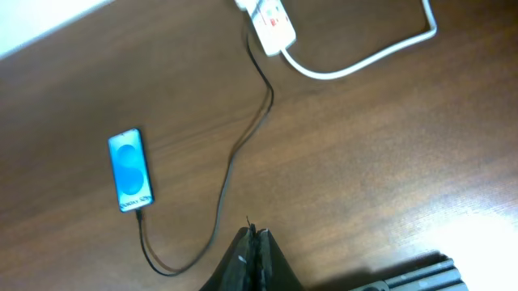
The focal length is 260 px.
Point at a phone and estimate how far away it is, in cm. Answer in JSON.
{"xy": [135, 197], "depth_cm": 51.0}
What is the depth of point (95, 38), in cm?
61.2
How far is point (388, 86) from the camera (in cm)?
45.7
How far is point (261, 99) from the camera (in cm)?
50.1
